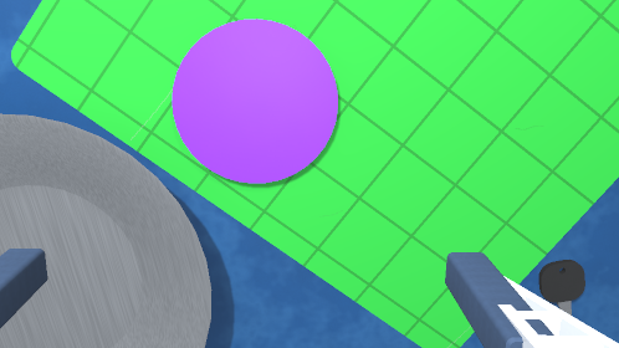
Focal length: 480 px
Q1. Determine the left-right offset of the key at 562,282 from the fingertips. Give it in cm. Format: JSON Use signs: + is right.
A1. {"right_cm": 17.6}

Q2. The plate at 98,288 — how much sideways and how much up or down to line up, in cm? Format: JSON Positive means right and up.
A2. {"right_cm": -10.5, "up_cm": -10.1}

Q3. If the gripper moves 30 cm in the direction it points, is it still short of the plate at 98,288, or not? Format: JSON
A3. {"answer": false}

Q4. teleop check: sideways distance from claw to pixel 361,103, in cm? Format: JSON Positive means right.
A4. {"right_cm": 5.0}

Q5. How far off is the coaster at 255,101 from the hand's fingertips, in cm? Format: JSON
A5. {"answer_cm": 16.6}

Q6. How far past the fingertips, in the pointing direction, is the key at 562,282, in cm? Format: JSON
A6. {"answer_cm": 17.0}

Q7. Teleop check — nudging the hand 30 cm forward, would it still be short of pixel 361,103? Format: JSON
A7. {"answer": false}

